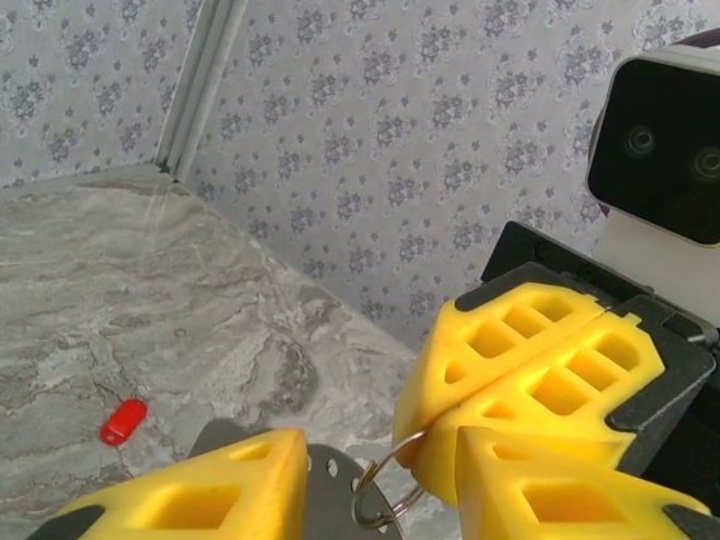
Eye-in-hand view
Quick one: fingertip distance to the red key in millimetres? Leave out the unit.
412
